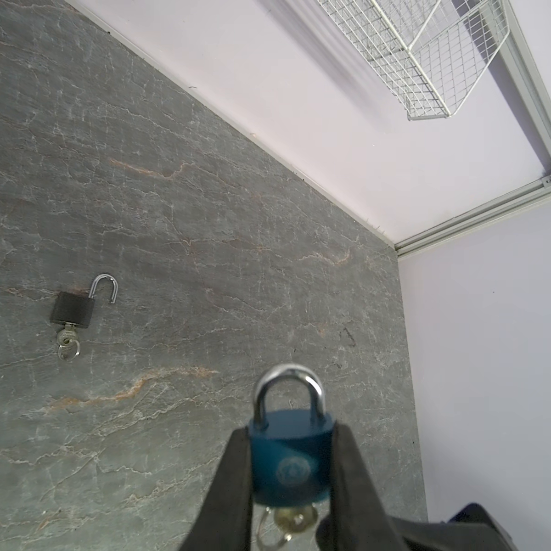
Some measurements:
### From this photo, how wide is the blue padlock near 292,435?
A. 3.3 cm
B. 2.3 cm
B

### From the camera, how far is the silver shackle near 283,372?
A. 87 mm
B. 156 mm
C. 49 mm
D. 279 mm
A

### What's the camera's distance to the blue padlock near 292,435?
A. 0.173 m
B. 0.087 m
B

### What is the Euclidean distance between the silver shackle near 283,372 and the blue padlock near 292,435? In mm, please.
17 mm

